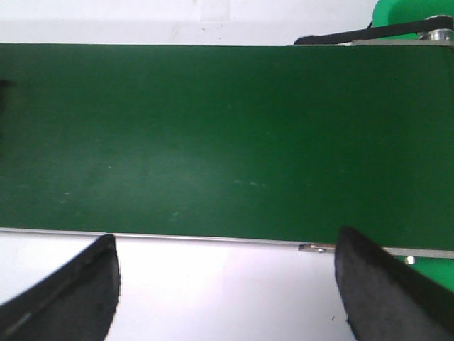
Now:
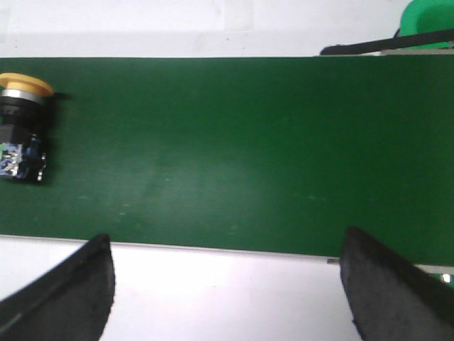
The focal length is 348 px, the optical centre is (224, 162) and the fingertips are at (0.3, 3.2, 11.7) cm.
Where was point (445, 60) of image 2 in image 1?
[414, 50]
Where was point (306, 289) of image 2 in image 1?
[278, 277]
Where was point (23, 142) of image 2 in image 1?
out of view
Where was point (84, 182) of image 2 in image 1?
[24, 170]
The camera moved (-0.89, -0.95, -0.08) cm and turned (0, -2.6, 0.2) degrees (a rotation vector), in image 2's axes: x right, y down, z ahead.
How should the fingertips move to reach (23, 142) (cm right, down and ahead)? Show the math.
Same point in image 1: out of view, so can't triangulate
Depth ~ 26.7 cm
Right of the camera ~ -15.2 cm
Down from the camera ~ -1.5 cm
Offset = (right, down, depth) - fingertips = (-15.2, -1.5, 26.7) - (0.3, 3.2, 11.7) = (-15.5, -4.7, 15.0) cm
Between the fingers? no
